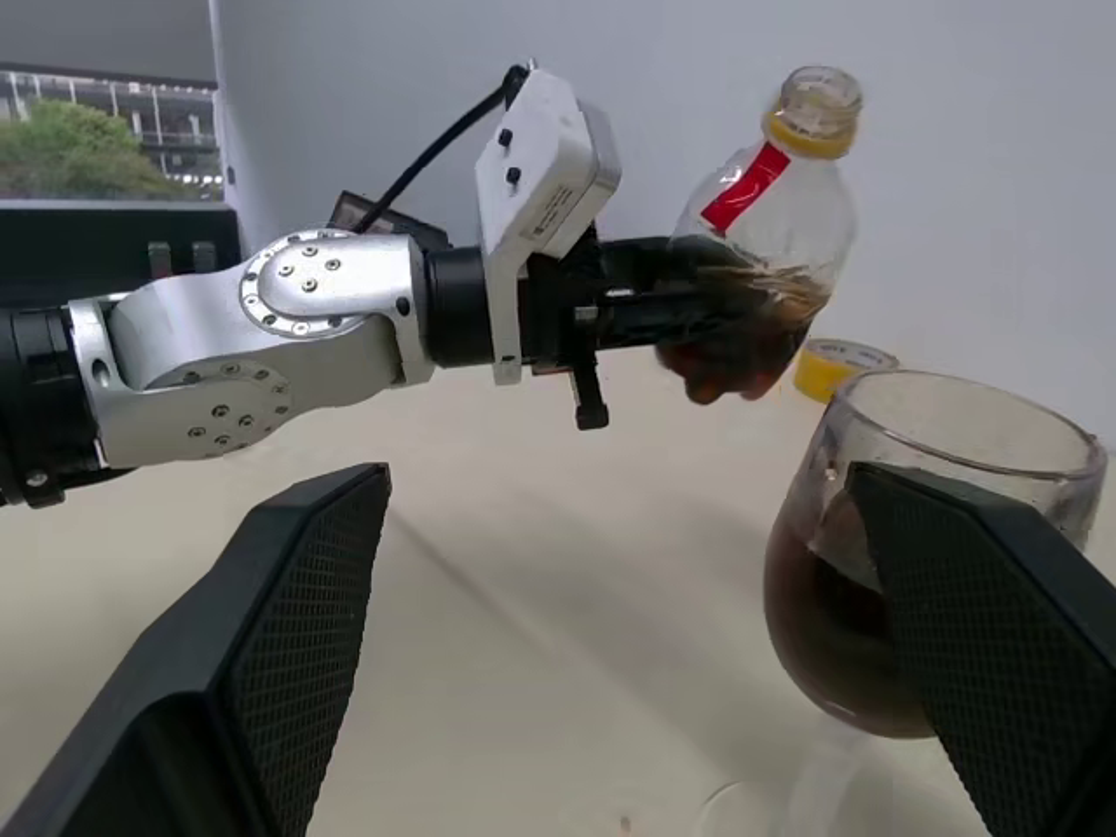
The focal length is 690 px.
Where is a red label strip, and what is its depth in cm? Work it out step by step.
Position in the image: (769, 164)
Opposite edges: (713, 224), (780, 151)
Span in pixels = sqrt((780 - 713)^2 + (224 - 151)^2) = 99 px
Real span ≈ 3.3 cm
Distance = focal length * real span / span in pixels = 690 * 3.3 / 99 = 23.0 cm
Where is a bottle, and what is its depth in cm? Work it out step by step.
Position in the image: (764, 231)
Opposite edges: (687, 393), (847, 73)
Span in pixels = sqrt((847 - 687)^2 + (393 - 73)^2) = 358 px
Real span ≈ 14.0 cm
Distance = focal length * real span / span in pixels = 690 * 14.0 / 358 = 27.0 cm
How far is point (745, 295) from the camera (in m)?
0.268
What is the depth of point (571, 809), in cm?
24.2
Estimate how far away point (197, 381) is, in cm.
22.7
